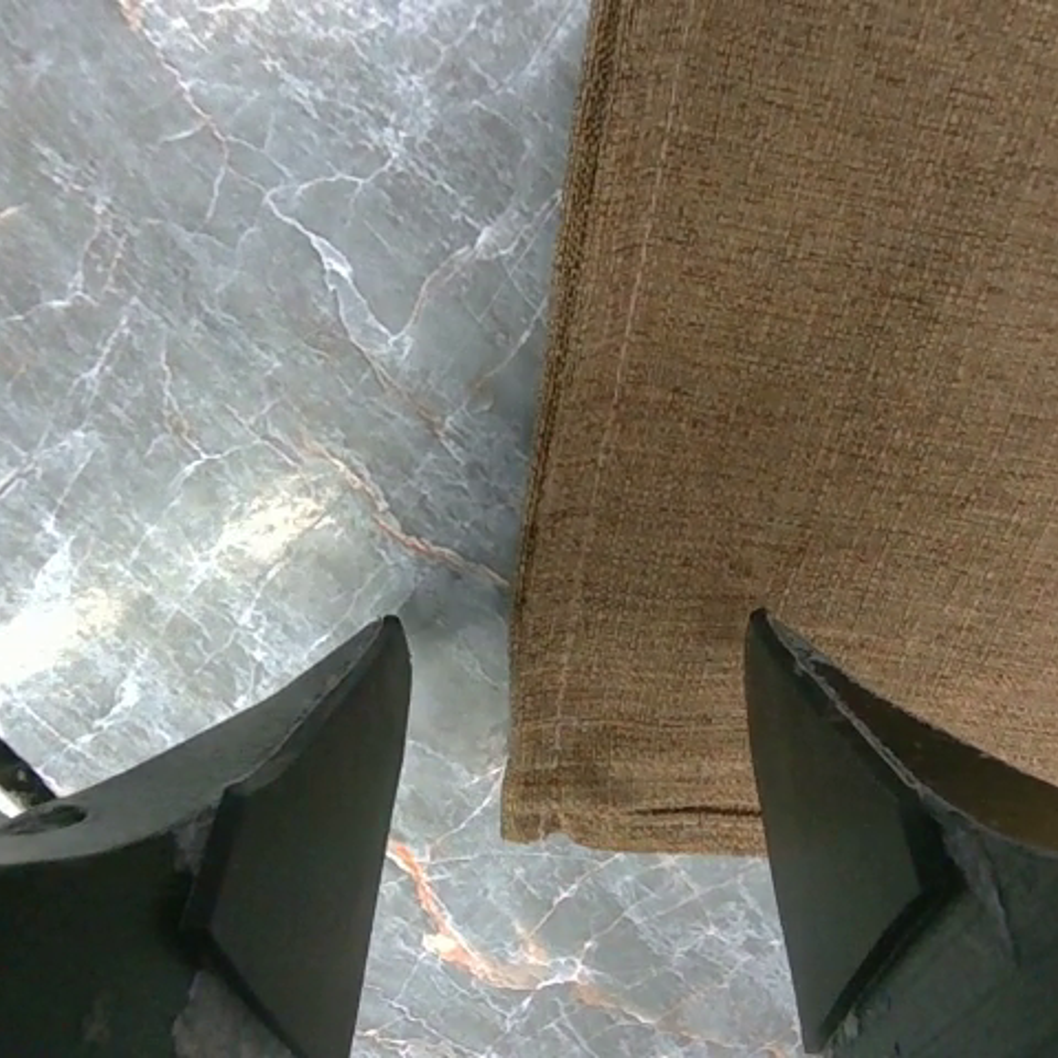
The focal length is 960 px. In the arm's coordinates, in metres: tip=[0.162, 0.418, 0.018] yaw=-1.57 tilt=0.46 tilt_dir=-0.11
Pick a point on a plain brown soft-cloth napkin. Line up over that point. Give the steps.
Plain brown soft-cloth napkin: at (1034, 373)
Spot straight below the gripper: (574, 619)
Gap right in the image ≈ 0.068 m
Gap up in the image ≈ 0.040 m
Image right, in the arm's axes = (cos(yaw), sin(yaw)) = (cos(-1.57), sin(-1.57)) = (0.001, -1.000)
Image up, in the arm's axes = (-sin(yaw), cos(yaw)) = (1.000, 0.001)
Move = gap right × image right + gap up × image up = 0.068 × (0.001, -1.000) + 0.040 × (1.000, 0.001) = (0.040, -0.068) m
Goal = tip + move = (0.162, 0.418) + (0.040, -0.068) = (0.202, 0.350) m
Distance to move = √(0.040² + (-0.068)²) = 0.079 m
Lined up before the move (within 0.02 m)? 0.079 ≥ 0.02, so no
